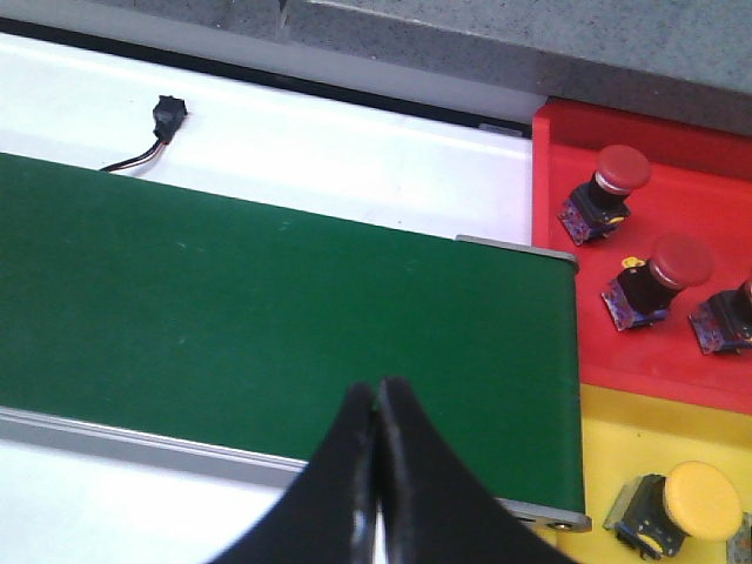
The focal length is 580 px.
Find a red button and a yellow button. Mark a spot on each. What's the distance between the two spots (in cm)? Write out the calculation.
Red button: at (623, 165), depth: about 39.4 cm
Yellow button: at (700, 499), depth: about 28.3 cm
Offset across the image: about 18.2 cm
Depth offset = 39.4 - 28.3 = 11.1 cm
Distance = sqrt(offset across the image^2 + depth offset^2) = sqrt(18.2^2 + 11.1^2) = 21.3 cm
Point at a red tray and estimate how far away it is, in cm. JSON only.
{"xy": [698, 193], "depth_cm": 49.3}
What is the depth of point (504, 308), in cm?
33.8
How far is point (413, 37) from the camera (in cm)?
43.5
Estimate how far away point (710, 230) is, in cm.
47.2
